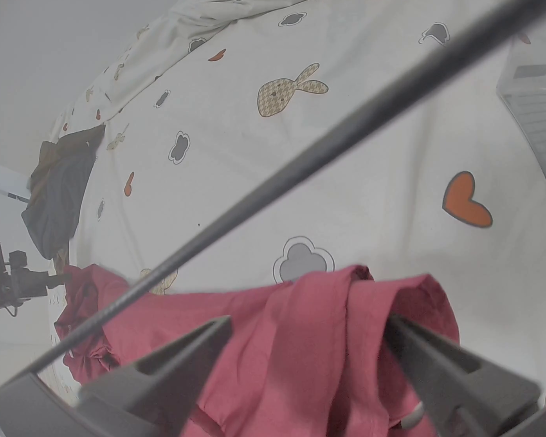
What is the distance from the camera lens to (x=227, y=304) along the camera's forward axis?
155 mm

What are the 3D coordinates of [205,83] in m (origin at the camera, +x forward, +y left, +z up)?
(0.282, 0.112, 0.209)

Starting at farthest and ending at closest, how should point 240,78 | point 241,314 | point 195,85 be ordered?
point 195,85 → point 240,78 → point 241,314

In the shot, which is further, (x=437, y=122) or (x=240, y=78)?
(x=240, y=78)

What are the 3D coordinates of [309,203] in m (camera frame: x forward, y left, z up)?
(0.156, -0.028, 0.012)

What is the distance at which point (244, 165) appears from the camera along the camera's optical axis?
19.6cm

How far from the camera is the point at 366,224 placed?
0.131 m

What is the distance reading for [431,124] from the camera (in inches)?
4.70

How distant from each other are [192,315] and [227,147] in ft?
0.554

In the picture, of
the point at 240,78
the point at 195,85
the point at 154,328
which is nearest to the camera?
the point at 154,328

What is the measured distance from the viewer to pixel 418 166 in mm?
120

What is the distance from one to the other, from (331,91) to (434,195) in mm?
134

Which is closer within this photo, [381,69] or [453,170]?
[453,170]

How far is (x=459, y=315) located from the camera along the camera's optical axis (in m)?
0.087

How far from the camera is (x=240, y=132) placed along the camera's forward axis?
0.211 metres

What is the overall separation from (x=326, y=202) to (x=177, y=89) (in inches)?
14.37

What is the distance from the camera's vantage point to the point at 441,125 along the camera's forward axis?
0.116 metres

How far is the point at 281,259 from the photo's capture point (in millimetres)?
156

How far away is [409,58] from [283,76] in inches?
5.43

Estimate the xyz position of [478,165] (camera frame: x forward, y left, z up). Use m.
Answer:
(0.098, -0.146, 0.040)

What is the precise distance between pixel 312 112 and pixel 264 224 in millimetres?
112

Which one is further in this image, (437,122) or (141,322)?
(141,322)

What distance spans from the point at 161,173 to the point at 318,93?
228 mm
